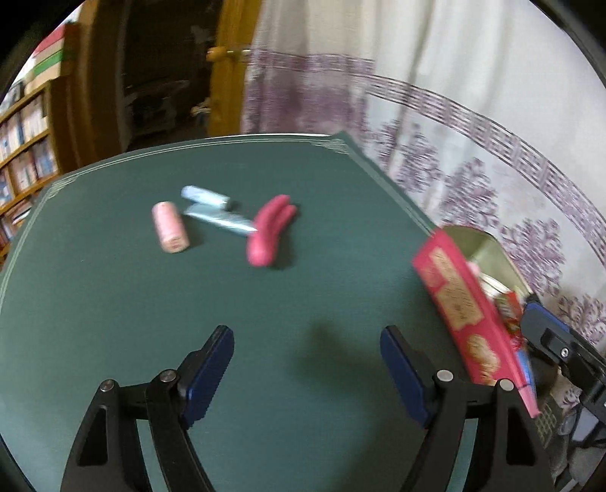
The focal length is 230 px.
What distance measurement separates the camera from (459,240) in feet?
0.93

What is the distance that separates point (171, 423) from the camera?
0.05 metres

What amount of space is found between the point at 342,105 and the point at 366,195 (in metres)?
0.30

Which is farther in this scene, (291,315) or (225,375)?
(291,315)

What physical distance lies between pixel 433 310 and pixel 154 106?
10.733ft

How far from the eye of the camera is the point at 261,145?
437 mm

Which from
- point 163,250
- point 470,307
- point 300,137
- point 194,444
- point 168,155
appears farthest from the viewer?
point 300,137

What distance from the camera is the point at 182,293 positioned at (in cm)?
19.8

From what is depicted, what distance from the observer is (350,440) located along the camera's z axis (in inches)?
5.52

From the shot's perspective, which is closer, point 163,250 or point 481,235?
point 163,250

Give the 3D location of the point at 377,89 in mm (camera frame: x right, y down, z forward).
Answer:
(144, -358, 356)

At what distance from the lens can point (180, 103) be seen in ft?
7.44

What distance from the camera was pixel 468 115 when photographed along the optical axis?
0.817 feet

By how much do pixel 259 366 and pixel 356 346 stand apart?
86 millimetres

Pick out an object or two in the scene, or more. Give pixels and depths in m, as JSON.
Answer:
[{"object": "pink roll", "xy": [170, 226], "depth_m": 0.219}, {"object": "desk", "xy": [264, 302], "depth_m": 0.210}]

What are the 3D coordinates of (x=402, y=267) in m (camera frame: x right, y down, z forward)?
(0.120, 0.001, 0.275)

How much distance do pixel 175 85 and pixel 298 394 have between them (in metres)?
3.28

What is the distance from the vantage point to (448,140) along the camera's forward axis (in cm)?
29.7
